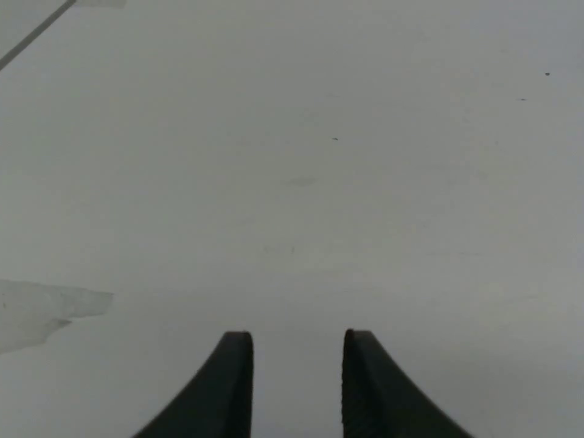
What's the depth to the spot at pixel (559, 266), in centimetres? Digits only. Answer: 28.3
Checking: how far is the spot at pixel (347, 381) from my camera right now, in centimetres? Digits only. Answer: 10.9
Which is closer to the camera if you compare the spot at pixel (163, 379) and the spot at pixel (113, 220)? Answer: spot at pixel (163, 379)
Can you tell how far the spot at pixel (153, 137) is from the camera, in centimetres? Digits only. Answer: 36.5
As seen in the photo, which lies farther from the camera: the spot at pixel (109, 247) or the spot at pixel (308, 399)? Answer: spot at pixel (109, 247)
